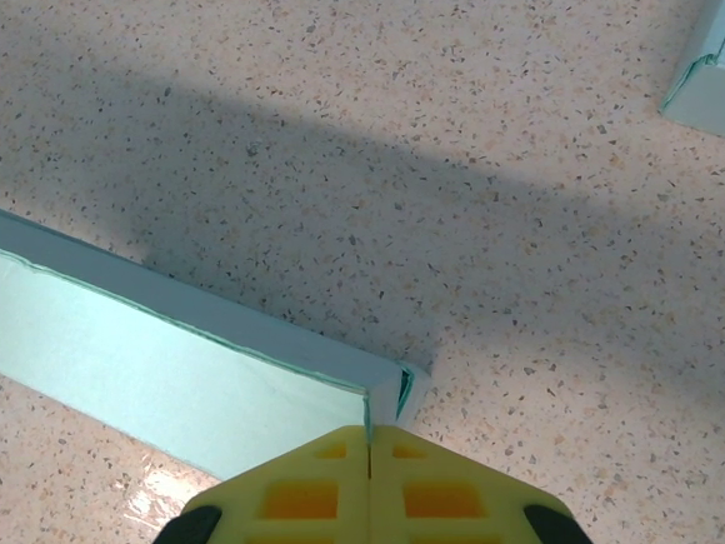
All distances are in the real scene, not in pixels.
- What distance is there between the spot at (579,14) and the spot at (286,1)? Use a full sentence.
- distance from the spot at (579,14) to the spot at (286,1) is roughly 0.150 m
- What distance is there between the spot at (435,85) and the spot at (209,420)? Use a full sentence.
- distance from the spot at (435,85) to the spot at (209,420) is roughly 0.189 m
- What distance is there between the spot at (84,100) and the spot at (48,239)? Use a full sentence.
- distance from the spot at (84,100) to the spot at (48,239) is roughly 0.168 m
- Which object, the spot at (286,1) or the spot at (48,239), has more distance to the camera? Use a full sentence.
- Measured from the camera, the farther of the spot at (286,1) and the spot at (48,239) is the spot at (286,1).
- Need the farther of the spot at (579,14) and the spot at (209,420) from the camera. Use a full sentence.
- Of the spot at (579,14) and the spot at (209,420), the more distant from the viewpoint is the spot at (579,14).
- How far from the camera would you say the spot at (435,193) is? Use a full sentence.
- Relative to the camera, the spot at (435,193) sits at a depth of 0.229 m.
- Range to the spot at (84,100)? Use a full sentence.
- The distance between the lens and the spot at (84,100) is 0.276 m.
